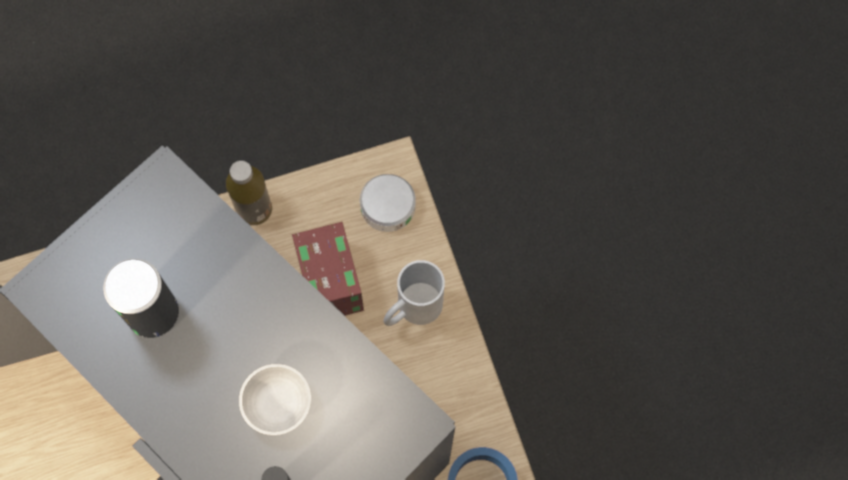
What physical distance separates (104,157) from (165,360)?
4.716 ft

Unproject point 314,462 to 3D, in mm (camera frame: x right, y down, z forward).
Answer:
(-131, 266, 1460)

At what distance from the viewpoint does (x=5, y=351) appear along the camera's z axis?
173.4 centimetres

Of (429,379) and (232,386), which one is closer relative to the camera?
(232,386)

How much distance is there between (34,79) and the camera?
289.4cm

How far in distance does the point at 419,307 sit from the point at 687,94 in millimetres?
1392

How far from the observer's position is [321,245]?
5.775 feet

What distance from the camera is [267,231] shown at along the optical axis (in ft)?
6.129

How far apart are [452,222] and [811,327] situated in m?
0.831

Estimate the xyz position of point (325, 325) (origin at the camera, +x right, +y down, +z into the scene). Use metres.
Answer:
(-0.122, 0.106, 1.515)

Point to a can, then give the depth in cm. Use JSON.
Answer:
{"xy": [387, 202], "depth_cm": 184.7}

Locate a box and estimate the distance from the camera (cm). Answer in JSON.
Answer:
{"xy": [330, 266], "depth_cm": 175.0}

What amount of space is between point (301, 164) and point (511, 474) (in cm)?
129.7

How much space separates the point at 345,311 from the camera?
70.98 inches

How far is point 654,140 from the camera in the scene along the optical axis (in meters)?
2.853

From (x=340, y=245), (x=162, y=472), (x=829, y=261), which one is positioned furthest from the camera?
(x=829, y=261)

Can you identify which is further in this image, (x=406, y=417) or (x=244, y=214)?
(x=244, y=214)

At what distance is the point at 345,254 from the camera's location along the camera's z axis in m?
1.756

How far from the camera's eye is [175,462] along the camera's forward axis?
145.8cm
